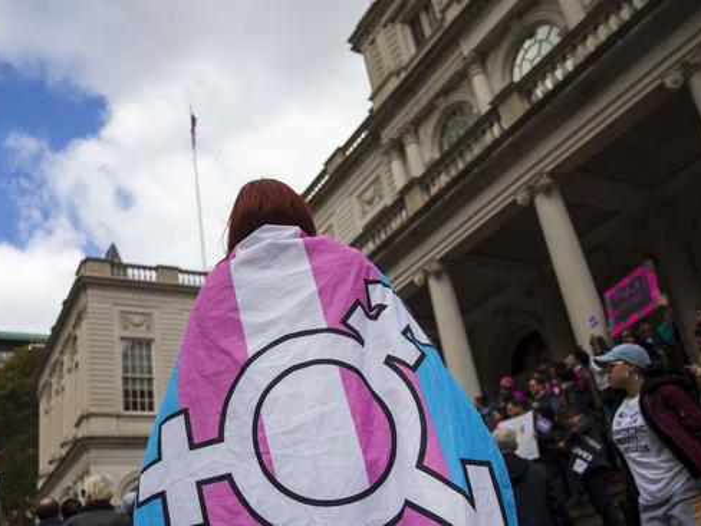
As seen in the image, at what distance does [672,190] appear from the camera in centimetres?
1502

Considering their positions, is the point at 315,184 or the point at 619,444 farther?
the point at 315,184

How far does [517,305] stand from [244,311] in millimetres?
18134

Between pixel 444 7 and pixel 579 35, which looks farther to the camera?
pixel 444 7

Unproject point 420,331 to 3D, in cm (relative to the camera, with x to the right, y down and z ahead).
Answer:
(23, 22, 217)

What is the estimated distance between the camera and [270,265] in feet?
7.23

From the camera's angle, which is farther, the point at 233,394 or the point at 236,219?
the point at 236,219

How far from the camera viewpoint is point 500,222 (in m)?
14.6

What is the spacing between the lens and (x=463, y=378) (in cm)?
1496

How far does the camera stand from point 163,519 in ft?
6.08

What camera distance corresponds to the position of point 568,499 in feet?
29.1

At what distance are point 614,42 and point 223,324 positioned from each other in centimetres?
1120

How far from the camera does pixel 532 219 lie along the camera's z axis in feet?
52.6

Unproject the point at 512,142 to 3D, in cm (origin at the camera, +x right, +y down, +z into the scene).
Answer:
(327, -244, 1360)

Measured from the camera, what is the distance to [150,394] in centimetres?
2926

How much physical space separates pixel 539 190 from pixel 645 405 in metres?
9.26

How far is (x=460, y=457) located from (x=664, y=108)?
12.7m

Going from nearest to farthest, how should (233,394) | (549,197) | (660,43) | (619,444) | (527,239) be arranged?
(233,394) < (619,444) < (660,43) < (549,197) < (527,239)

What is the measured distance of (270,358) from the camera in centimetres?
199

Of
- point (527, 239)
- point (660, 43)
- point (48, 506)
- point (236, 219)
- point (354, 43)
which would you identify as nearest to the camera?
point (236, 219)

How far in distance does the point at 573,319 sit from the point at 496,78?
7612 mm

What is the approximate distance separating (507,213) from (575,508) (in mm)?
6866

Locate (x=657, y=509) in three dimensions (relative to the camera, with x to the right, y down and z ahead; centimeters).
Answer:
(196, 158, 435)
